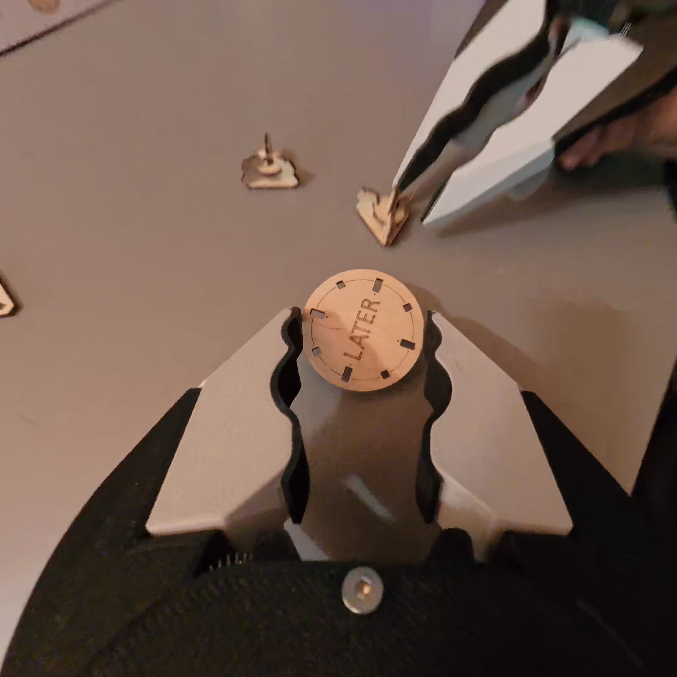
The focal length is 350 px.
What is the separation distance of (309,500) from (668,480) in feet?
0.56

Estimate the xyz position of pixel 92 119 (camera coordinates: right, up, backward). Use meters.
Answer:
(-0.146, 0.130, -0.230)

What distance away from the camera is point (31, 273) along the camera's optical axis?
0.609 ft

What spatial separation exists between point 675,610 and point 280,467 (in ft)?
0.22

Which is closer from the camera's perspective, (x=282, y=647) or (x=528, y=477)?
(x=282, y=647)

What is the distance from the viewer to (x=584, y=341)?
0.595 ft

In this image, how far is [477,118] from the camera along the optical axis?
0.621 ft

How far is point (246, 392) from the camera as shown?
9.4 centimetres

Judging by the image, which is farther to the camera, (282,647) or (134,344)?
(134,344)

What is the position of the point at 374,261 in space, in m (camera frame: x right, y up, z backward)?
(0.021, 0.043, -0.197)

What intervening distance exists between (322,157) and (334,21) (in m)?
0.15

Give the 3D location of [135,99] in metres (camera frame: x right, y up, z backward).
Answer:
(-0.125, 0.149, -0.238)

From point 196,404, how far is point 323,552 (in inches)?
3.53

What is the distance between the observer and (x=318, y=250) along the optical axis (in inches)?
7.81

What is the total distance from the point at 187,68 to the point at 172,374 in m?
0.22

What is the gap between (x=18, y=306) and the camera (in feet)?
0.59

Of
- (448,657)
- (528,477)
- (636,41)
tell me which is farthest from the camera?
(636,41)

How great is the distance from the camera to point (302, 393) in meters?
0.17

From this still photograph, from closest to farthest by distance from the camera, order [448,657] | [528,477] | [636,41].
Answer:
1. [448,657]
2. [528,477]
3. [636,41]

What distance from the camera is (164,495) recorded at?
2.71 inches

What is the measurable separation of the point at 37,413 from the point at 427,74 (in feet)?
1.04

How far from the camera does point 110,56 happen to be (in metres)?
0.25

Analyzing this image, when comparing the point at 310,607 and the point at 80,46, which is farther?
the point at 80,46
